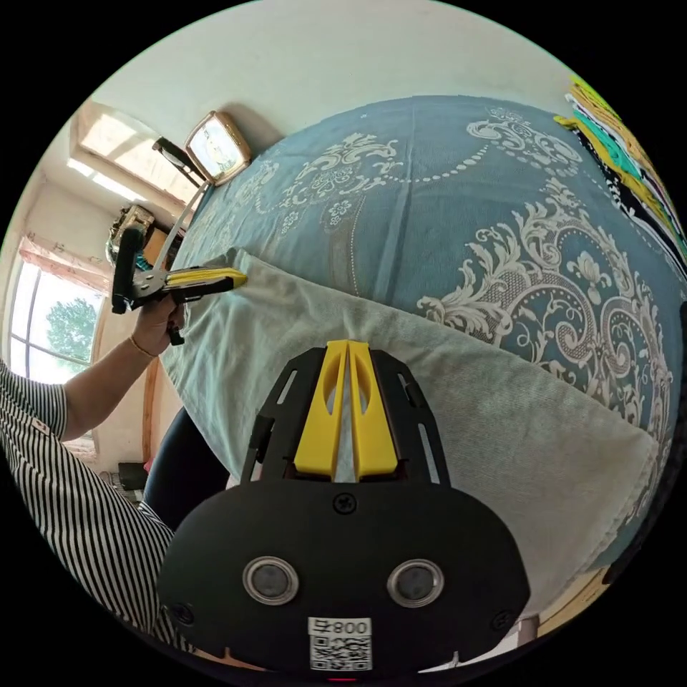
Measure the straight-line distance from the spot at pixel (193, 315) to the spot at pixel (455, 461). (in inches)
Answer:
20.6 inches
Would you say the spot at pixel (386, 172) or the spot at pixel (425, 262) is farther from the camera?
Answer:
the spot at pixel (386, 172)
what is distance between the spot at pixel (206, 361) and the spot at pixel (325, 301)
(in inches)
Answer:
10.1 inches
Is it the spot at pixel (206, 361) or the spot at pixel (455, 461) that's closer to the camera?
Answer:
the spot at pixel (455, 461)
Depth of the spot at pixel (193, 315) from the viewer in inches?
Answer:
14.7 inches
